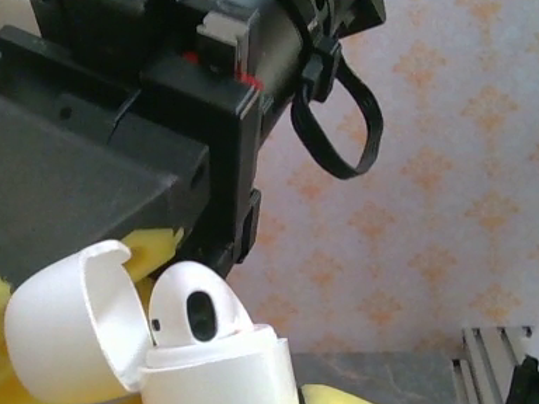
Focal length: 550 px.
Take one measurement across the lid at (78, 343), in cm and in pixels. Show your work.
True size ≈ 2.0 cm
Endpoints: (58, 261), (94, 403)
Size in pixels = sqrt((94 - 58)^2 + (403 - 261)^2) = 146 px
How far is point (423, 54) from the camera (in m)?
0.632
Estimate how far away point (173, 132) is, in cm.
11.3
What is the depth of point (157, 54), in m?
0.115
